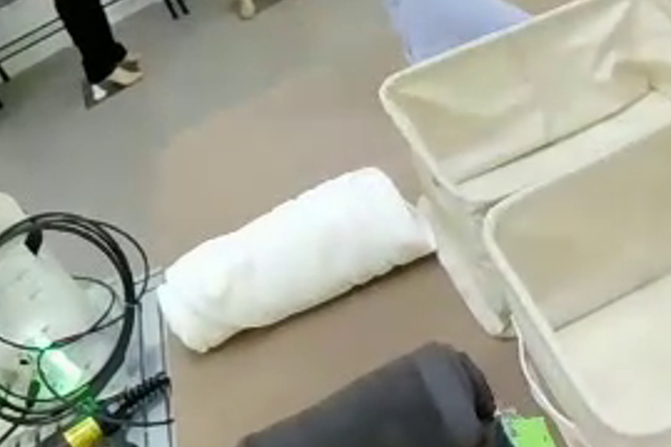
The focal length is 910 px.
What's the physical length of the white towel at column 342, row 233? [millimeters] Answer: ~232 mm
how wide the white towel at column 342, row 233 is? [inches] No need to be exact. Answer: ~3 in
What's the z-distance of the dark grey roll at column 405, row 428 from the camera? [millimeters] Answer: ~570 mm
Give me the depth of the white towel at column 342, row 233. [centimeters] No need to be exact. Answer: ~76 cm
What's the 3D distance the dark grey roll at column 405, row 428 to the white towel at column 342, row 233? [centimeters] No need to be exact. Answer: ~23 cm
